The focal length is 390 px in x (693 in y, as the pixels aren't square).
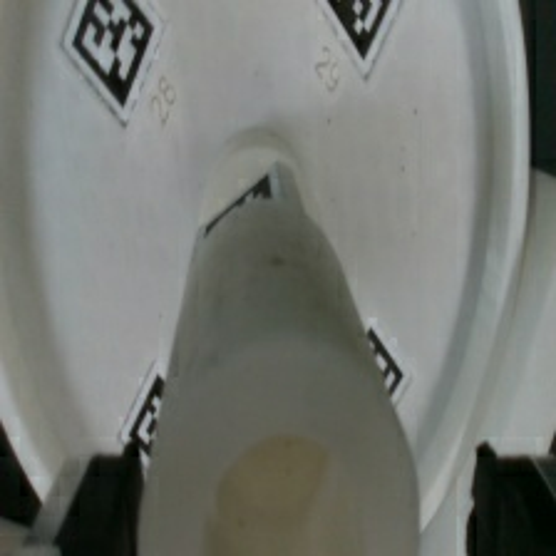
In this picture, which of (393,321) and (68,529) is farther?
(393,321)

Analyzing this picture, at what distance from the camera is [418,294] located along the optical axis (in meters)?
0.16

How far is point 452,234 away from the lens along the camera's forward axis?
15.7 centimetres

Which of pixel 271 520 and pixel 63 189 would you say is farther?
pixel 63 189

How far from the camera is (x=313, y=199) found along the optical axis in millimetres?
150

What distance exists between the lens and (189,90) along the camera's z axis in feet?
0.46

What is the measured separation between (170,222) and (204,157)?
19mm

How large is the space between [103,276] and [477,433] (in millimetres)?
151

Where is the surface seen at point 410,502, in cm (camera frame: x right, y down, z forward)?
(2.0, 2.0, 6.1)

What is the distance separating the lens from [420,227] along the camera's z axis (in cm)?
15.5

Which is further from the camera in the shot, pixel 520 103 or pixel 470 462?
pixel 470 462

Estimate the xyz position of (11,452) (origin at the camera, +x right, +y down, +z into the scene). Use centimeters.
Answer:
(-10.6, 4.0, 15.4)

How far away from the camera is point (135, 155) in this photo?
0.14m

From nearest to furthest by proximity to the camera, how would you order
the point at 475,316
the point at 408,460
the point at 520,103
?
the point at 408,460 < the point at 520,103 < the point at 475,316

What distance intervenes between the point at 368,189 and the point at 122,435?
0.371 feet

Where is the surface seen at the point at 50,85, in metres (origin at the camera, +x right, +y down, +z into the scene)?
(-0.079, -0.036, 0.135)

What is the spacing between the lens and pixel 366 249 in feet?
0.51

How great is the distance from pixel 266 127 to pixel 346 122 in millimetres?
30

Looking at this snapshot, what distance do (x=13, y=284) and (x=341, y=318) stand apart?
0.13m

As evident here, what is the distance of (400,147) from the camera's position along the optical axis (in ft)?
0.49

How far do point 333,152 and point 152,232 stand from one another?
70 mm

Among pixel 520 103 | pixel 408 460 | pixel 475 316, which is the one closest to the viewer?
pixel 408 460

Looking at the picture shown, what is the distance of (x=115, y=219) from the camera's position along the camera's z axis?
0.14 meters
